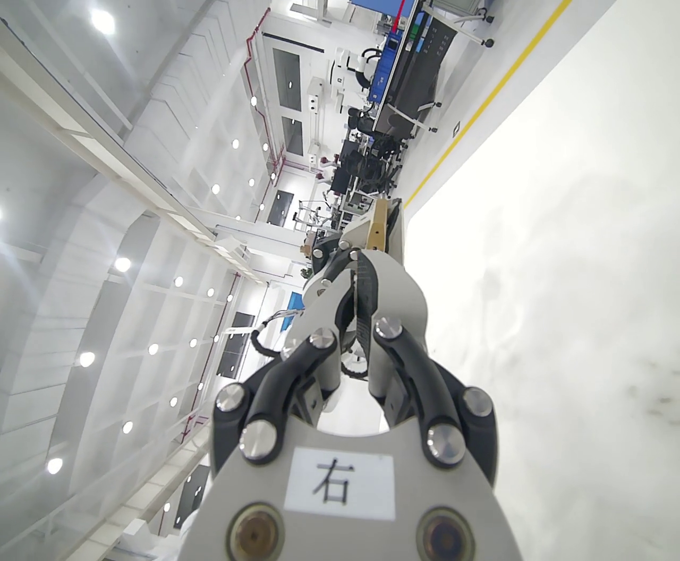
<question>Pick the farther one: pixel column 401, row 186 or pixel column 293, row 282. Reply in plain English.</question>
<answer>Pixel column 293, row 282, I'd say.</answer>
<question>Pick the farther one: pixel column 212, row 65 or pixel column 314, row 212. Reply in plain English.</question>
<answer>Pixel column 314, row 212, I'd say.</answer>
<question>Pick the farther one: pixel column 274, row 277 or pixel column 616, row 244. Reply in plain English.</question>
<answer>Pixel column 274, row 277, I'd say.</answer>
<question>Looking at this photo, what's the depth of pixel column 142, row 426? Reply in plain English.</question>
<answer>4.02 m.</answer>
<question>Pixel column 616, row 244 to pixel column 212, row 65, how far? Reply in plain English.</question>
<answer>That's roughly 5.22 m.</answer>
